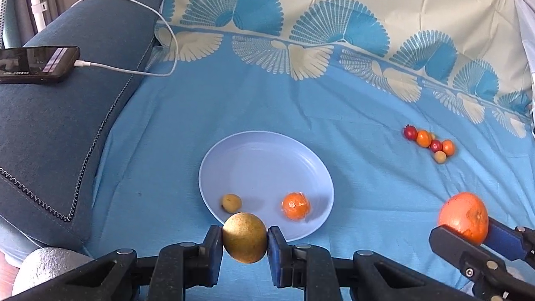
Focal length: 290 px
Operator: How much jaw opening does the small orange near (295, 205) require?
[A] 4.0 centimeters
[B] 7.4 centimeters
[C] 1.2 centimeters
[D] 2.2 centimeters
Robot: [A] 4.0 centimeters
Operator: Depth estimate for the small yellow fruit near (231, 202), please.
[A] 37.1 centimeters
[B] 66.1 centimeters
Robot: [A] 37.1 centimeters
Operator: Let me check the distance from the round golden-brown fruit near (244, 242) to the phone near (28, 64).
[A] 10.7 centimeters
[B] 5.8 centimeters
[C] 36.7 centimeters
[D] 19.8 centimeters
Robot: [C] 36.7 centimeters
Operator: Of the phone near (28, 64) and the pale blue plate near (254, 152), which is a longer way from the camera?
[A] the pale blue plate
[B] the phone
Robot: [A] the pale blue plate
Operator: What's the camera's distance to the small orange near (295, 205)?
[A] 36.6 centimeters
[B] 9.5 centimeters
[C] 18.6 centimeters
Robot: [A] 36.6 centimeters
